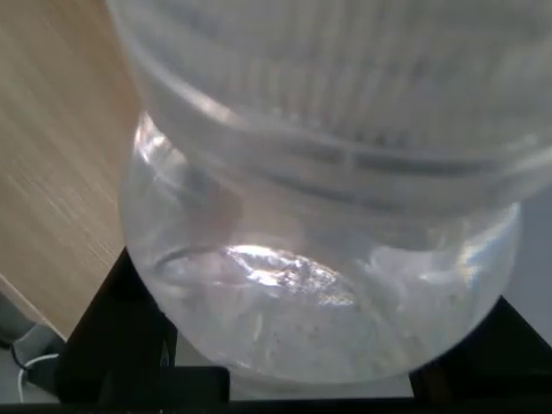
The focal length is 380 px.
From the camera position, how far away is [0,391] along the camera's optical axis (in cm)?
85.3

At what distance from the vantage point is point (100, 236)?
0.39 m

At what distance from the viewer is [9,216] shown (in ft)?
1.12

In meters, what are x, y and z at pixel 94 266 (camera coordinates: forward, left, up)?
(0.384, 0.193, -0.063)

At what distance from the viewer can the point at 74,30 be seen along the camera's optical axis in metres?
0.42

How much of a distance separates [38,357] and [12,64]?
2.735 feet

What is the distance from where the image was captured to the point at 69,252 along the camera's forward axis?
0.37 m

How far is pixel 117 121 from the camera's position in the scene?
43.4cm

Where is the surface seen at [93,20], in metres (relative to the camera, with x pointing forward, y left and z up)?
(0.440, 0.224, 0.230)

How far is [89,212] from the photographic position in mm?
392

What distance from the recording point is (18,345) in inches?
35.27

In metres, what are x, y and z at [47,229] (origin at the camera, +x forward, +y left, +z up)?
(0.361, 0.231, -0.023)

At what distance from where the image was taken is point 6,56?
36.7 centimetres
